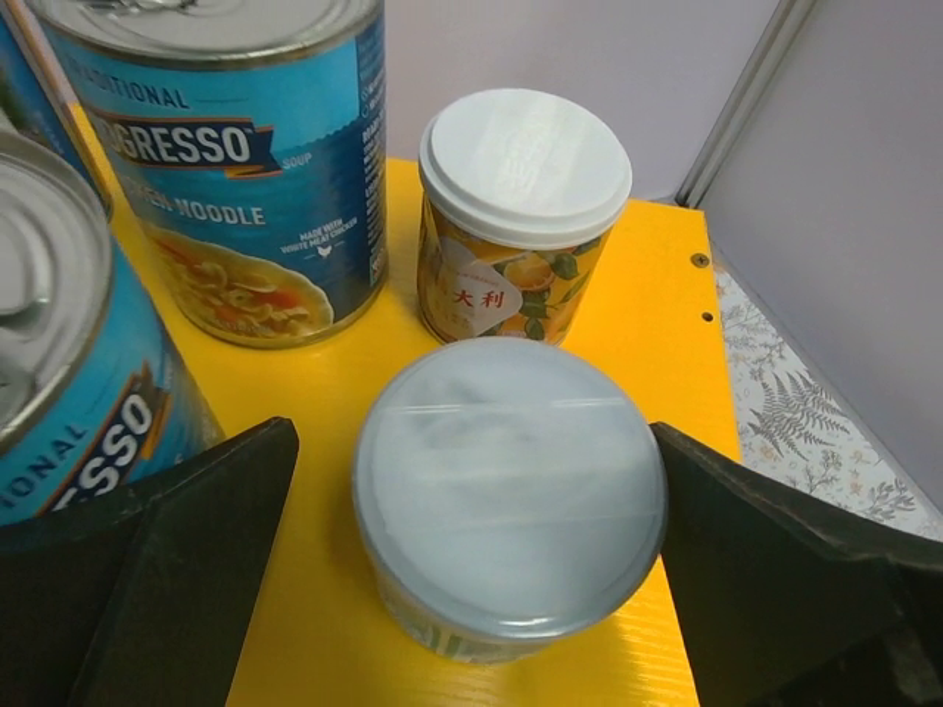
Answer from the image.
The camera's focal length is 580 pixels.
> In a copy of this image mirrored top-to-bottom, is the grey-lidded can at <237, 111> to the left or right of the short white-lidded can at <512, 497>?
left
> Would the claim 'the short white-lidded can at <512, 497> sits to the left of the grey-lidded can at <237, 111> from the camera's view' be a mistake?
yes
